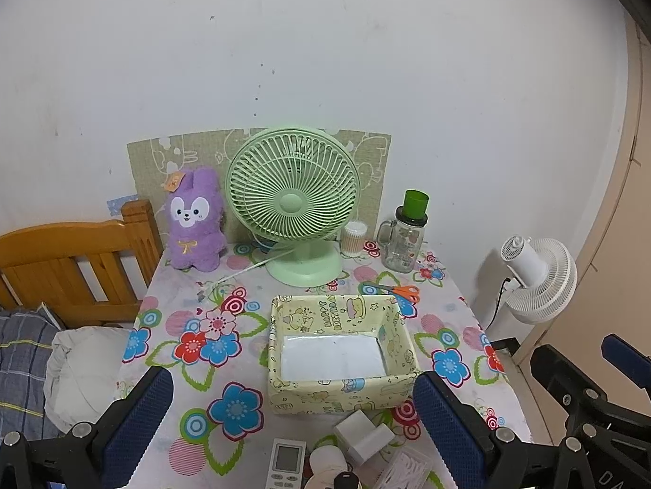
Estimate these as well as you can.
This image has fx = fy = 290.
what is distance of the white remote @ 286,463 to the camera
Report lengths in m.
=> around 0.326 m
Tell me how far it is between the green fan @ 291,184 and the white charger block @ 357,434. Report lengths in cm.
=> around 36.8 cm
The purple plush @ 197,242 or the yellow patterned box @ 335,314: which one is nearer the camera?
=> the yellow patterned box
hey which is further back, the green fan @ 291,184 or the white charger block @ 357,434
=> the green fan
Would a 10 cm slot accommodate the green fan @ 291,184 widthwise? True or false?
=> false
